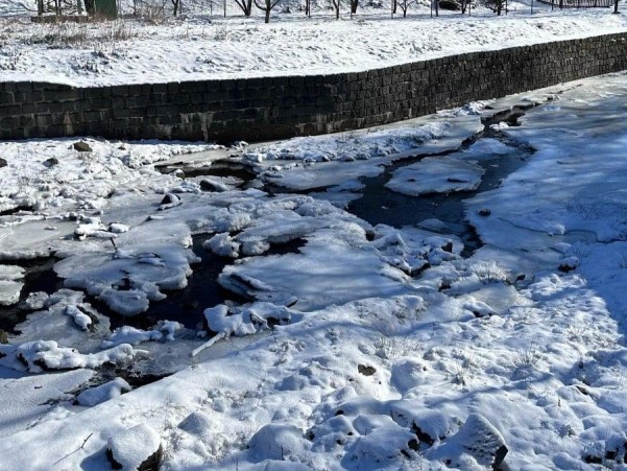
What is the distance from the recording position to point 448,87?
16.3 m

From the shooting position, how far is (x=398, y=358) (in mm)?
5432

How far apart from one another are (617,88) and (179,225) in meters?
14.3

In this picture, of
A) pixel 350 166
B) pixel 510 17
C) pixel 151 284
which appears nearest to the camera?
pixel 151 284

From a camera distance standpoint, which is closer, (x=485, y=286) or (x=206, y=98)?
(x=485, y=286)

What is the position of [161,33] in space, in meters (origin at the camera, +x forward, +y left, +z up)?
(15.23, 2.98, 3.94)

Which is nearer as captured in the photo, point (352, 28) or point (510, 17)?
point (352, 28)

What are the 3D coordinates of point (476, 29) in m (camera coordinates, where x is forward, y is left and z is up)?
(20.24, -4.28, 5.41)

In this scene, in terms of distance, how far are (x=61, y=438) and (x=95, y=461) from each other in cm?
30

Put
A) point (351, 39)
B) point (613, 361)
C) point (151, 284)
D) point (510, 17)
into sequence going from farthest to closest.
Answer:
point (510, 17) > point (351, 39) > point (151, 284) > point (613, 361)

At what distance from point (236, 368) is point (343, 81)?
9713 millimetres

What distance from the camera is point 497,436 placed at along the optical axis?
420cm

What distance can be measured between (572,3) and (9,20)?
76.4 ft

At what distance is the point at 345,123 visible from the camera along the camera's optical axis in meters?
14.3

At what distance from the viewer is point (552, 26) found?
2274 cm

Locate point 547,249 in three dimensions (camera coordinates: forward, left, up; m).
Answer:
(7.87, -2.40, -0.14)

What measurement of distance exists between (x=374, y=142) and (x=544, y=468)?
906 centimetres

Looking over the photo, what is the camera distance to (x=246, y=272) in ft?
23.4

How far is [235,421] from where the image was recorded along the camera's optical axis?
4583 mm

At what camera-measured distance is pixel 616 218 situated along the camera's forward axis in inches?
338

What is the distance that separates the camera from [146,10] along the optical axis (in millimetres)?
19077

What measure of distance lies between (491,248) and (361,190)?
267 cm

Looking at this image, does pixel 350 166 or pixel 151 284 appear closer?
pixel 151 284
